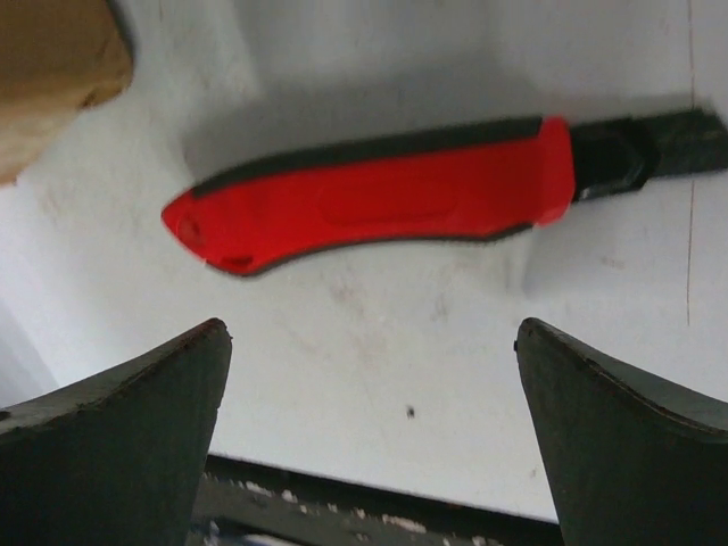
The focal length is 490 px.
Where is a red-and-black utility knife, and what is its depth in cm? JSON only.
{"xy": [468, 182], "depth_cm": 13.1}
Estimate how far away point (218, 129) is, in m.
0.183
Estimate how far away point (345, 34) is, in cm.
14.6
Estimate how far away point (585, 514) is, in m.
0.102
